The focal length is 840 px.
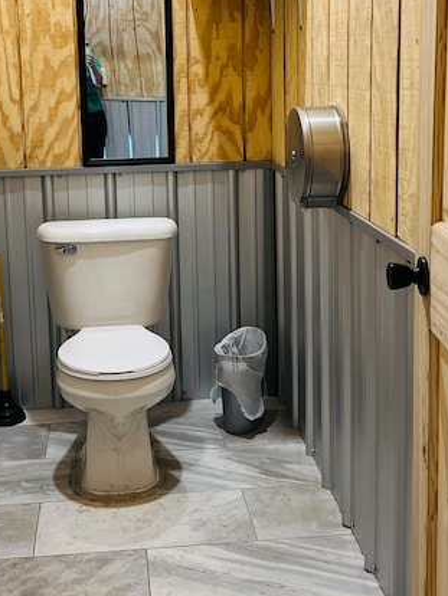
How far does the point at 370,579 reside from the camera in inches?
89.0

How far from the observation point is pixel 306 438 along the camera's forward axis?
116 inches

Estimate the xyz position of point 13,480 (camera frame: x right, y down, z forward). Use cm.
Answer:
(-68, 58, 276)

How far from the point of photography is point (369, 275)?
2.10m

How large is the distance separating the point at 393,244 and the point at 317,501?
1.06 m

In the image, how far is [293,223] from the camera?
2.90m

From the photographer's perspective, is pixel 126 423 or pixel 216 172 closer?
pixel 126 423

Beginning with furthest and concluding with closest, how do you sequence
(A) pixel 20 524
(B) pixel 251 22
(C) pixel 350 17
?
(B) pixel 251 22 → (A) pixel 20 524 → (C) pixel 350 17

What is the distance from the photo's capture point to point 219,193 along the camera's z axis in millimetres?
3157

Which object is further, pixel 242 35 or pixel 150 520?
pixel 242 35

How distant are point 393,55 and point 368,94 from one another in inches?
8.4

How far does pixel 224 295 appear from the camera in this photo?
3.27 metres

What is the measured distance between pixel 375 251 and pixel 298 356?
1.01m

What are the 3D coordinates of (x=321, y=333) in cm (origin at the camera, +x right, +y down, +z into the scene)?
(30, 10, 262)

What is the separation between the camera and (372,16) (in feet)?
6.24

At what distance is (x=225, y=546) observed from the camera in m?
2.40

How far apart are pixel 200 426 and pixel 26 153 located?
3.89ft

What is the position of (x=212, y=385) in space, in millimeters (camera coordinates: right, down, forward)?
(-48, 333, 3349)

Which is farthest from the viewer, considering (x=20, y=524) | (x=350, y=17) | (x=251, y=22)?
(x=251, y=22)

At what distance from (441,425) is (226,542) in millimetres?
1157

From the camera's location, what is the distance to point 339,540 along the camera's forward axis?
242cm

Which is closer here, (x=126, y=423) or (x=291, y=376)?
(x=126, y=423)

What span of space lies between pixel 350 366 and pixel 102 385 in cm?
72
